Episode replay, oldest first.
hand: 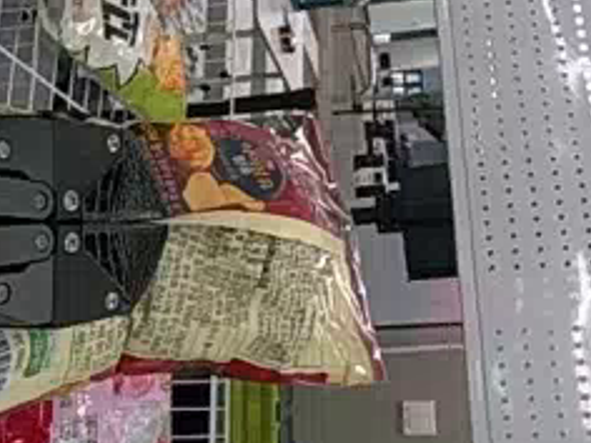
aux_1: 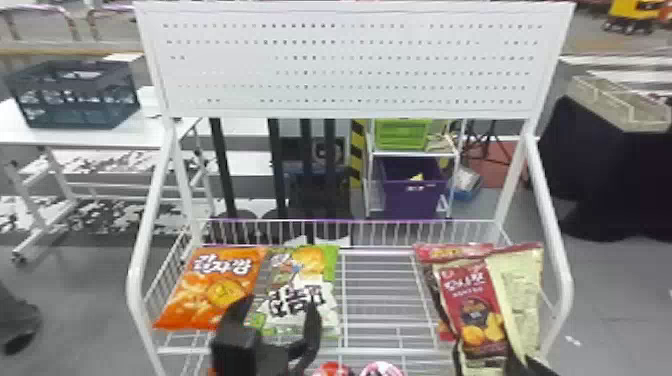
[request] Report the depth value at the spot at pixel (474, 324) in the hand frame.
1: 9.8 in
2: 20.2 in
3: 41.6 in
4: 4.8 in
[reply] 2: 20.2 in
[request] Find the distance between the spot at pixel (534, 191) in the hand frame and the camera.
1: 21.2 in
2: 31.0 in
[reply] 1: 21.2 in
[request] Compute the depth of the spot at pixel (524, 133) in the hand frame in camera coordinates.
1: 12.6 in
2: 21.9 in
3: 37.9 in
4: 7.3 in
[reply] 2: 21.9 in
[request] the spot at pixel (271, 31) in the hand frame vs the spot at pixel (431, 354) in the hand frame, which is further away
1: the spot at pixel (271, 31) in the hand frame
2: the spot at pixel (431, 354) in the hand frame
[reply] 2: the spot at pixel (431, 354) in the hand frame
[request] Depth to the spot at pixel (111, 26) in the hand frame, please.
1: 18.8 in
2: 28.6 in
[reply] 1: 18.8 in
